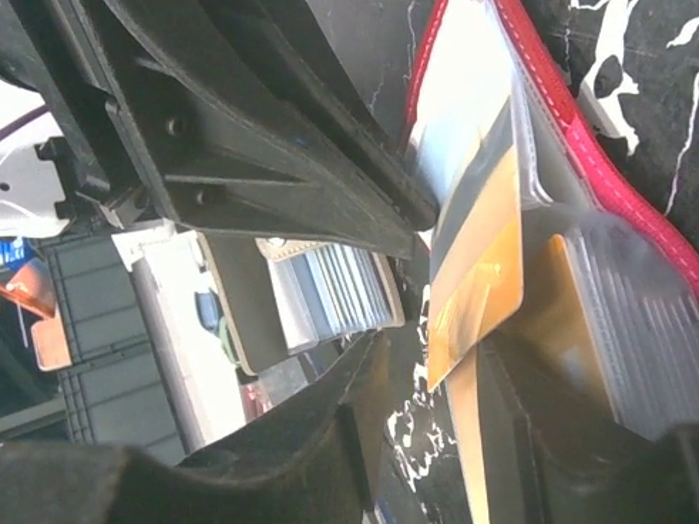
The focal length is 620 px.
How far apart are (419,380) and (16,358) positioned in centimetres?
303.1

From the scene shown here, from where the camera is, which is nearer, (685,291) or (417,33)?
(685,291)

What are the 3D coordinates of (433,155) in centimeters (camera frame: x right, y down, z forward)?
(2.6, -3.2, 18.5)

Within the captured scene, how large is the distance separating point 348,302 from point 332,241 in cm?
6.7

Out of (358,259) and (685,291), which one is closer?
(685,291)

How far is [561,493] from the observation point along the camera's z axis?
2.48 inches

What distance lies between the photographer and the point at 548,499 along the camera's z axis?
2.74 inches

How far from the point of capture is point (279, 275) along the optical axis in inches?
11.19

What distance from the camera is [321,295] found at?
0.912 ft

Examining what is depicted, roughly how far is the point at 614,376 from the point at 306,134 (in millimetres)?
110

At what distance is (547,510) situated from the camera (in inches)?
2.79

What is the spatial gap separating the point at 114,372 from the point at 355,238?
101.85 inches

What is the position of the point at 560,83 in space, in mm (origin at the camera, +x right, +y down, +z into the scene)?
(44, -38, 126)

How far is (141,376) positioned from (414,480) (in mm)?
2420

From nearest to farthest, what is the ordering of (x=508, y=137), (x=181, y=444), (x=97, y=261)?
(x=508, y=137) < (x=181, y=444) < (x=97, y=261)

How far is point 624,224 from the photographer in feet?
0.377

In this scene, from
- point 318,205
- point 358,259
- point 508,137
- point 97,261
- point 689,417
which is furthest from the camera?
point 97,261

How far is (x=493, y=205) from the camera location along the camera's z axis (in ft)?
0.457

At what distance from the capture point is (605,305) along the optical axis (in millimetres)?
106

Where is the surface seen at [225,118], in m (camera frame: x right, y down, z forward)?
(-0.035, -0.041, 0.185)

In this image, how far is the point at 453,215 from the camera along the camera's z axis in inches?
6.61

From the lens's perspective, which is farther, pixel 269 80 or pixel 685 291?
pixel 269 80

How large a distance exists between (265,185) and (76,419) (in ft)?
8.439
